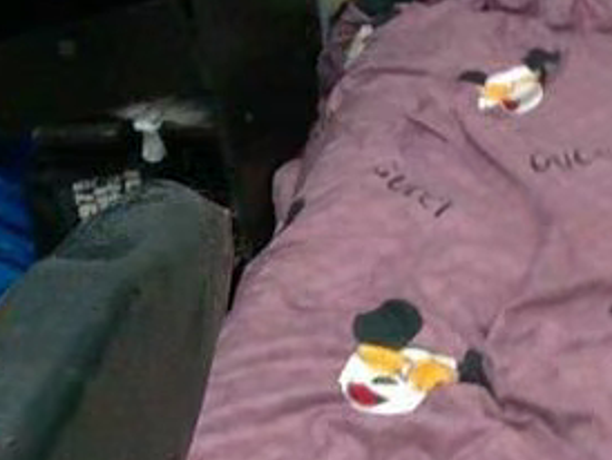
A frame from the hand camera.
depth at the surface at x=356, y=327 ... 68 cm
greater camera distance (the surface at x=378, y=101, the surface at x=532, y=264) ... the surface at x=378, y=101
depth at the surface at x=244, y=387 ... 65 cm
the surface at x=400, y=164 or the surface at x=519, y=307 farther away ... the surface at x=400, y=164
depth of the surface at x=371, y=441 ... 58 cm
